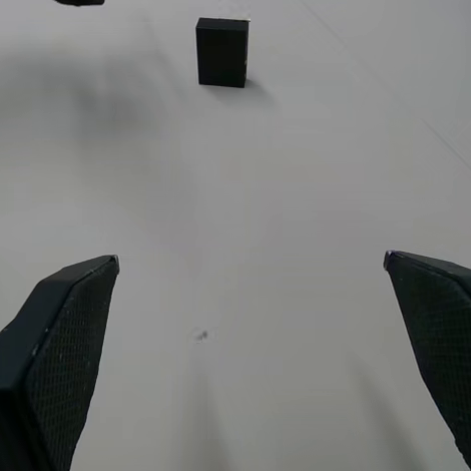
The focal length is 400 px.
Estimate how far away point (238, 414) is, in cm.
18.2
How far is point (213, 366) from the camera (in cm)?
19.6
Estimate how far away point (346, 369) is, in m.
0.184
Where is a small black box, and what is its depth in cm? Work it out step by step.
Pixel: (221, 39)
Endpoints: (219, 85), (223, 19)
Size in the image = √((223 − 219)² + (85 − 19)²) = 66 px
True size ≈ 5.3 cm
Depth = focal length × true size ÷ size in the image = 400 × 5.3 ÷ 66 = 32.1 cm
